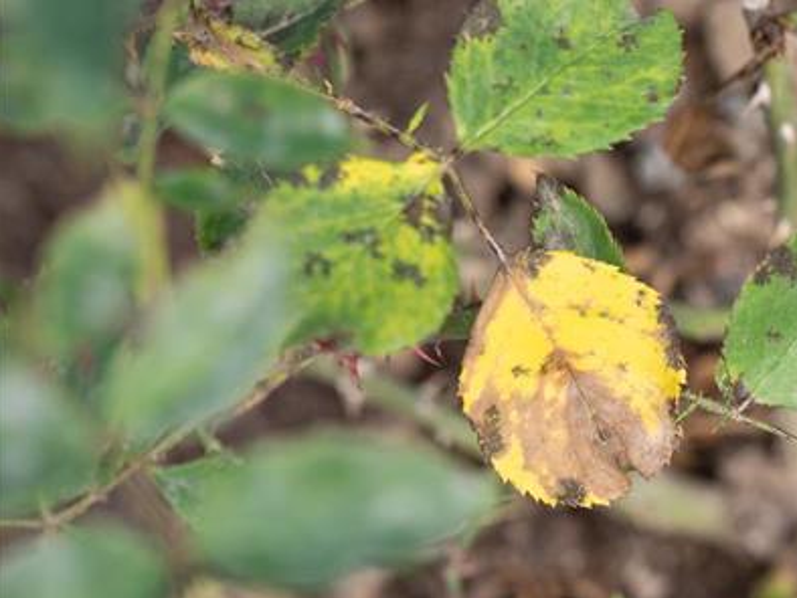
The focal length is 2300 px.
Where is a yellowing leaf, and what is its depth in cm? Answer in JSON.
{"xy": [571, 378], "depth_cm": 35.0}
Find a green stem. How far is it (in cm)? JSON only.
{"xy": [787, 144], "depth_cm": 44.9}
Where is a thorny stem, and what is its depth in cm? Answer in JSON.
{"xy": [761, 427], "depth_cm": 35.2}
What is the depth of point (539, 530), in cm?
64.9
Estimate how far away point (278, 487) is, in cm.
26.5
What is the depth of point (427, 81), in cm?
65.8
